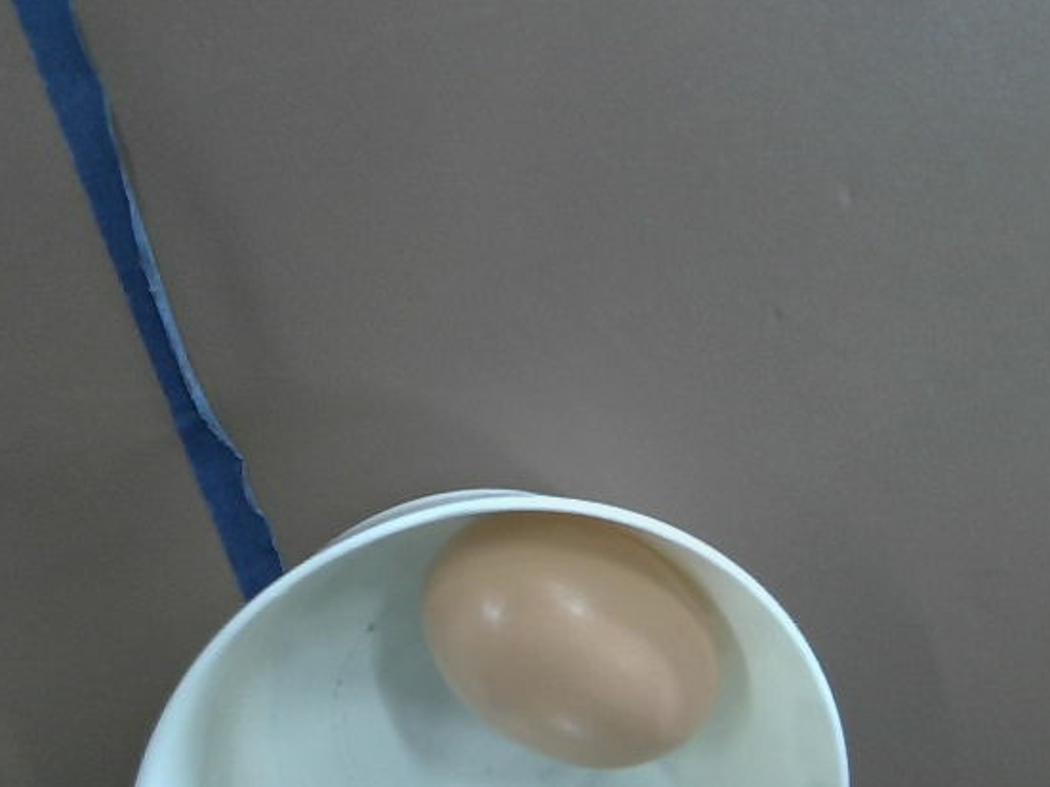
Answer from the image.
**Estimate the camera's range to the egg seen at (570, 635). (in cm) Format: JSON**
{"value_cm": 15.5}

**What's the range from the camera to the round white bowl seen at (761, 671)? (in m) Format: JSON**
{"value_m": 0.173}

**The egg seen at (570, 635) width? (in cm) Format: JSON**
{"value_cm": 6.0}

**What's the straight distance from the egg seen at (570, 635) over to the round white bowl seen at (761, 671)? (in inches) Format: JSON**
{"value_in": 1.8}

